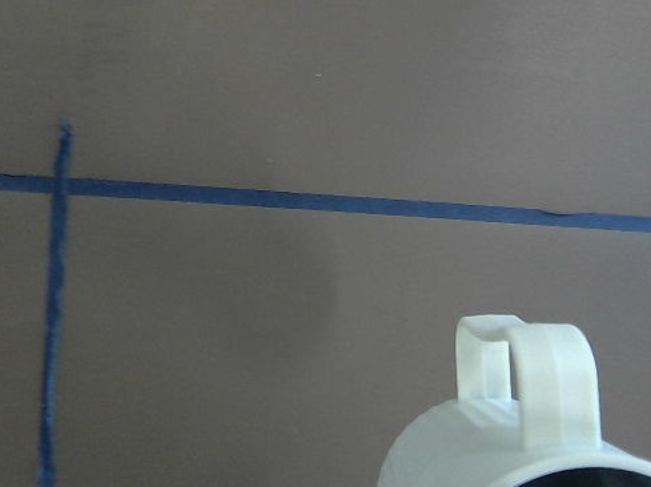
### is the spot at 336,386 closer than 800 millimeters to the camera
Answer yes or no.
Yes.

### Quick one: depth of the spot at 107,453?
356 millimeters from the camera.

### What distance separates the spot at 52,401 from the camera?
357 millimeters, roughly.

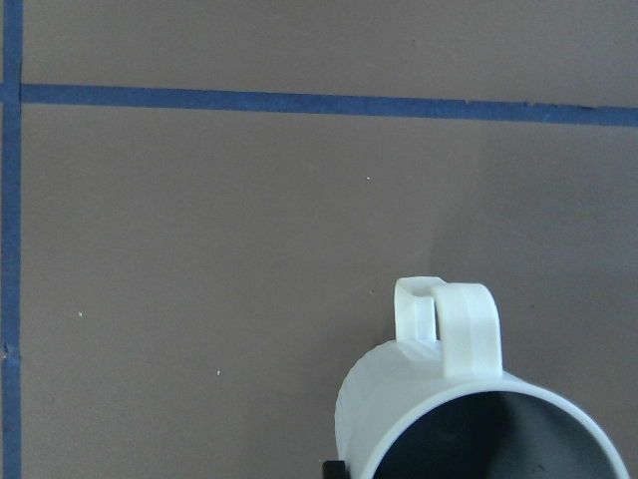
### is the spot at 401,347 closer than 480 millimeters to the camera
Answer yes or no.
Yes.

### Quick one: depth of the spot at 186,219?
240 millimeters from the camera.

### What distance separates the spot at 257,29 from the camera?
236 millimeters, roughly.

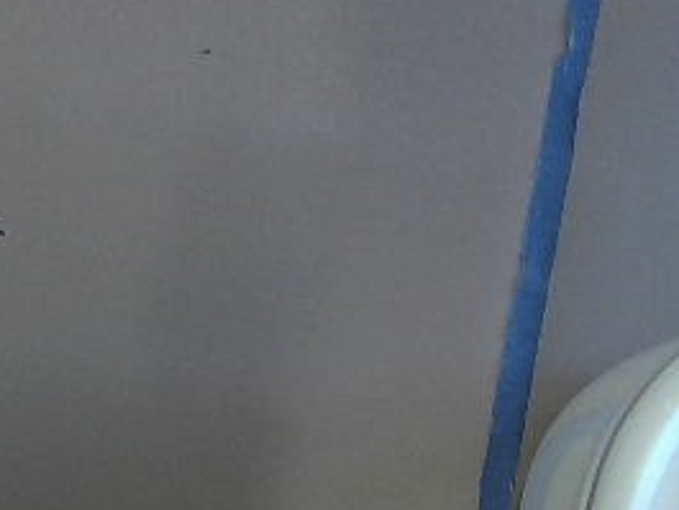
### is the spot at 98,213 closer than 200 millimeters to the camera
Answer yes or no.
No.

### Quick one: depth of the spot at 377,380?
358 millimeters from the camera.

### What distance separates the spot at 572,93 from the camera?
368 millimeters, roughly.

